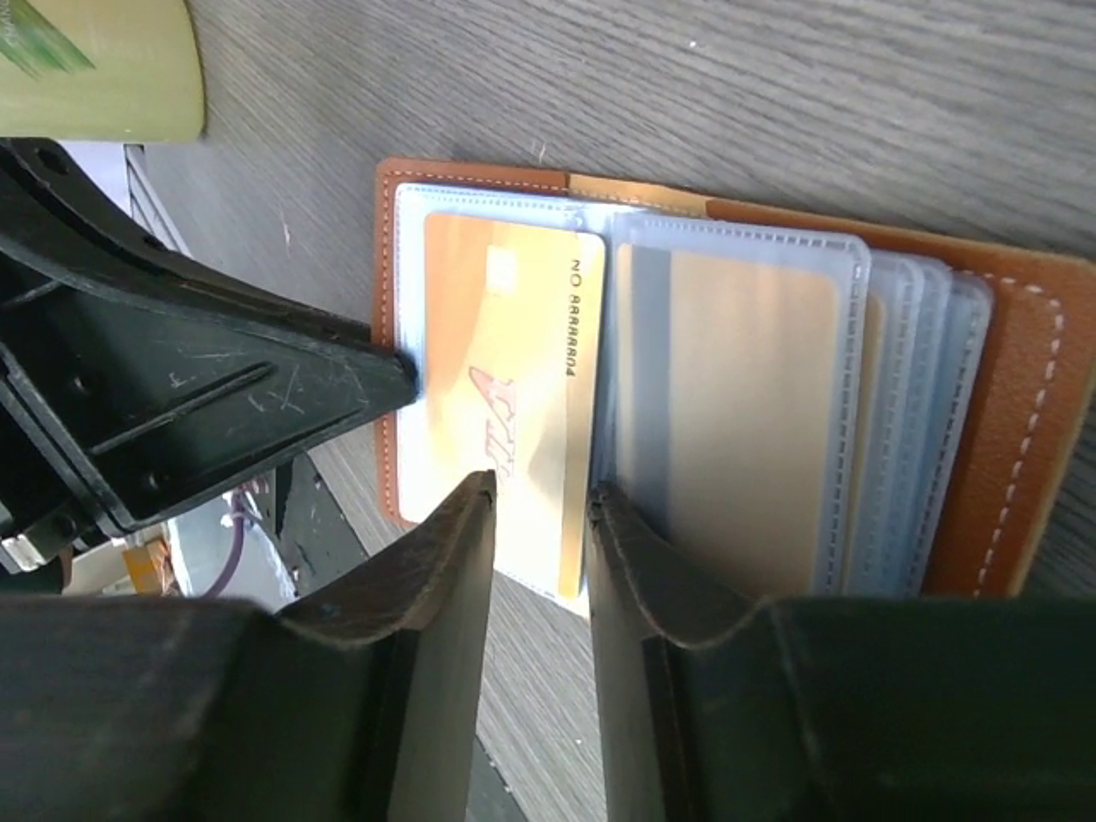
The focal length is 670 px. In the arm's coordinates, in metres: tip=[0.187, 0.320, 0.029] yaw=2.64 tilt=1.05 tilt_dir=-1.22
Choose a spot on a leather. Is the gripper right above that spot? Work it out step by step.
Leather: at (1036, 375)
Going straight down, the gripper lands at: (550, 487)
Error right in the picture: about 0.085 m
Error up in the picture: about 0.040 m
Picture right, in the arm's axes = (cos(yaw), sin(yaw)) = (cos(2.64), sin(2.64)) = (-0.877, 0.481)
Picture up, in the arm's axes = (-sin(yaw), cos(yaw)) = (-0.481, -0.877)
Move = error right * picture right + error up * picture up = 0.085 * (-0.877, 0.481) + 0.040 * (-0.481, -0.877) = (-0.094, 0.006) m
New position = tip + move = (0.187, 0.320) + (-0.094, 0.006) = (0.093, 0.326) m
Length of the move = sqrt((-0.094)^2 + 0.006^2) = 0.094 m
Lined up (within 0.02 m)? 0.094 >= 0.02, so no
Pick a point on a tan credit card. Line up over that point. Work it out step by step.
Tan credit card: at (511, 290)
Going straight down, the gripper lands at: (550, 487)
Error right in the picture: about -0.011 m
Error up in the picture: about 0.043 m
Picture right, in the arm's axes = (cos(yaw), sin(yaw)) = (cos(2.64), sin(2.64)) = (-0.877, 0.481)
Picture up, in the arm's axes = (-sin(yaw), cos(yaw)) = (-0.481, -0.877)
Move = error right * picture right + error up * picture up = -0.011 * (-0.877, 0.481) + 0.043 * (-0.481, -0.877) = (-0.011, -0.043) m
New position = tip + move = (0.187, 0.320) + (-0.011, -0.043) = (0.176, 0.277) m
Length of the move = sqrt((-0.011)^2 + (-0.043)^2) = 0.044 m
Lined up to begin with (within 0.02 m)? 0.044 >= 0.02, so no
